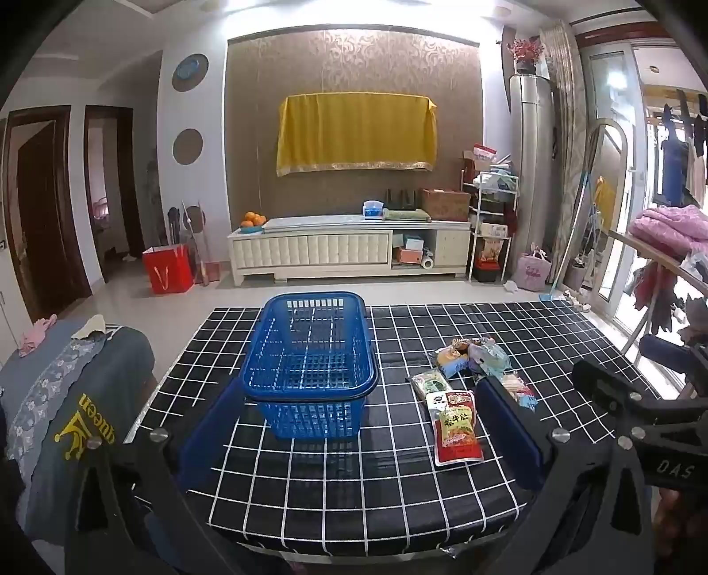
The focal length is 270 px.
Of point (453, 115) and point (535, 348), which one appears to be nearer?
point (535, 348)

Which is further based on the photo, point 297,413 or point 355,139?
point 355,139

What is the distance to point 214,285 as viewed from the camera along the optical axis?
1910mm

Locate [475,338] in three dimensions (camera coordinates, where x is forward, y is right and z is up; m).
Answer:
(0.598, 0.277, -0.097)

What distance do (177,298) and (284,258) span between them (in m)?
0.899

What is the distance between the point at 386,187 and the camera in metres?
1.959

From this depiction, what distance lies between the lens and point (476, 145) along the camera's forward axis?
1.728m

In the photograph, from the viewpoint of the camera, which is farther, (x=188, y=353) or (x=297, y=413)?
(x=188, y=353)

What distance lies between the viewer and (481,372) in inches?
18.29

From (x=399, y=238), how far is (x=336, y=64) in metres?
1.483

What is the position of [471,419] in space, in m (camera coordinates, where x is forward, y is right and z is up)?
(0.373, 0.181, -0.195)

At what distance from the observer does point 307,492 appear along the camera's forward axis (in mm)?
287

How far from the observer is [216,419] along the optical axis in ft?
0.277

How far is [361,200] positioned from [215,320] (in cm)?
161.7

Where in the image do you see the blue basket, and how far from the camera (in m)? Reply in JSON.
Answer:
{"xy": [310, 354], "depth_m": 0.556}

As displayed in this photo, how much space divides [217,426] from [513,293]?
6.692 ft

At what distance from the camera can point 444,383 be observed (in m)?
0.452

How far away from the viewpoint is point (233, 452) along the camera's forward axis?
1.090 ft
